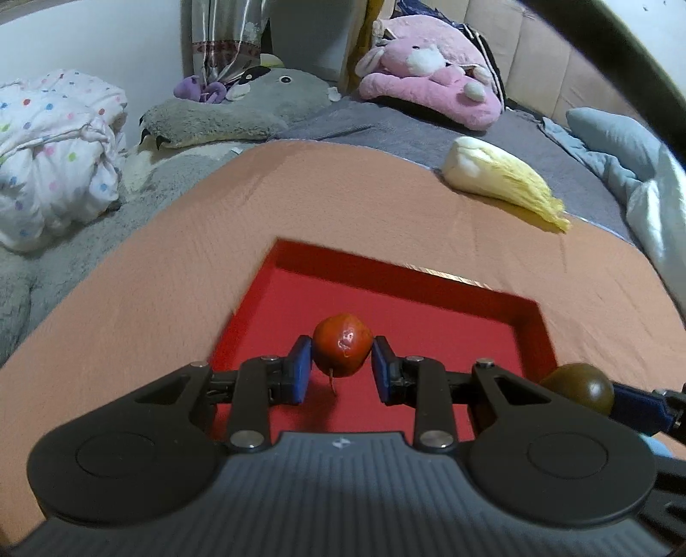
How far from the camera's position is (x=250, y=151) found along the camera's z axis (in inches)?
17.78

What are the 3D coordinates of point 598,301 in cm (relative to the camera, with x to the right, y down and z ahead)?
(31.9, 4.0, 30.6)

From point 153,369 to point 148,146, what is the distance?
2.394 ft

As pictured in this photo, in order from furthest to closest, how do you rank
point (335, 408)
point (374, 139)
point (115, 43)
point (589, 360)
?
point (115, 43) → point (374, 139) → point (589, 360) → point (335, 408)

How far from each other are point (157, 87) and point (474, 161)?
4.059ft

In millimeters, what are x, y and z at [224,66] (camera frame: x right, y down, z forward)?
(-489, -838, 1063)

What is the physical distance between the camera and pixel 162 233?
0.917ft

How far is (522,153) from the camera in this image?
696 millimetres

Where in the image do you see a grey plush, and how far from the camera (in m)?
[232,116], 0.742 m

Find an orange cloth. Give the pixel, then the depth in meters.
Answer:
(343, 206), 0.352 meters

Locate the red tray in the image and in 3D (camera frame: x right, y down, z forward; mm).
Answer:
(386, 279), at (35, 7, 260)

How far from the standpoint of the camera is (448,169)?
0.443 m

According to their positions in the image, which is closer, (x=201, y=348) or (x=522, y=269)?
(x=201, y=348)

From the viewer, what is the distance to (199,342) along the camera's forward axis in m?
0.204

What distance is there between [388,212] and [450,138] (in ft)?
1.248

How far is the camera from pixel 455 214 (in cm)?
38.4

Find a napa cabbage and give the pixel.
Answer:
(497, 182)

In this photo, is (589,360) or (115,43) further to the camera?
(115,43)

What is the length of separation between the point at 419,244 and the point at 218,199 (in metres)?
0.221

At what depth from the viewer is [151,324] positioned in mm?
206

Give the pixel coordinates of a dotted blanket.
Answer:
[55, 150]

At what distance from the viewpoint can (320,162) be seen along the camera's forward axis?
422mm

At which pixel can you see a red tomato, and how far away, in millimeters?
[341,350], 141 millimeters
